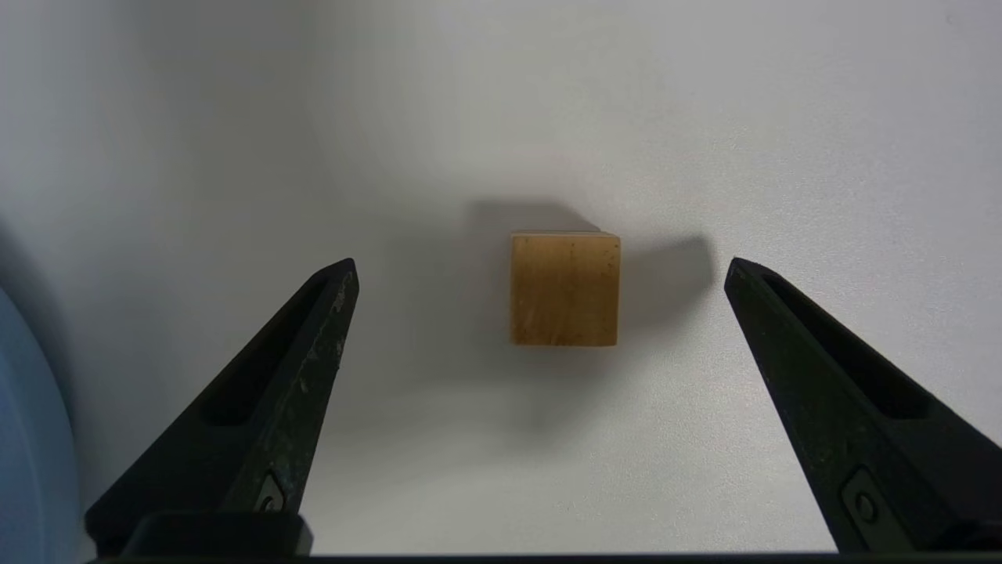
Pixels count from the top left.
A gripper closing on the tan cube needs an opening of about 2.5 cm.
